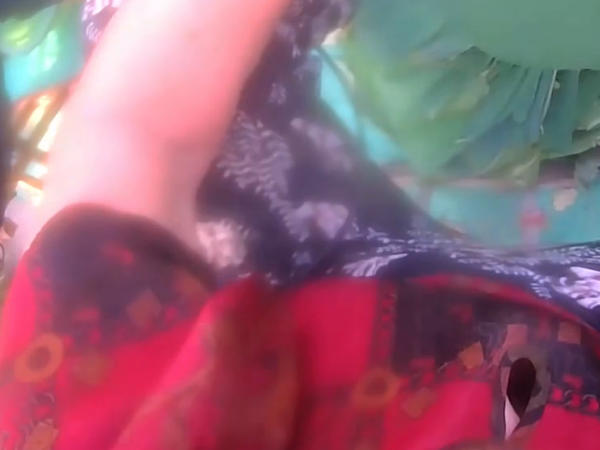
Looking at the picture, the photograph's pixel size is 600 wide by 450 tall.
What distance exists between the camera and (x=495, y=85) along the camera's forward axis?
1.937 ft

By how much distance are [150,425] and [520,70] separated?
0.586 metres

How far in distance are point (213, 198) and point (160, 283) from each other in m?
0.155

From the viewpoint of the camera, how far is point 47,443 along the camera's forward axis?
152 mm

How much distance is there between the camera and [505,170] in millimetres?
647

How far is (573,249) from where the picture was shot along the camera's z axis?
0.365 meters

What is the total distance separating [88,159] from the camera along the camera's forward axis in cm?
24.7

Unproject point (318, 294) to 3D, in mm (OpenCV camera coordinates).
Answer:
(9, 37, 264)

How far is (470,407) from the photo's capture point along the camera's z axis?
202 millimetres

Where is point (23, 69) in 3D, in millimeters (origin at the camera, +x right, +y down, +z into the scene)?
(-659, -341, 1011)

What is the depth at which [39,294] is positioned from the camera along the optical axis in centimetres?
19.7

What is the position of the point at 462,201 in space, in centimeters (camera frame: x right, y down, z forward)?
(23.8, -3.2, 71.0)

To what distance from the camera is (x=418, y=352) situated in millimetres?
221

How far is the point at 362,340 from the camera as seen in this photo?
0.230m
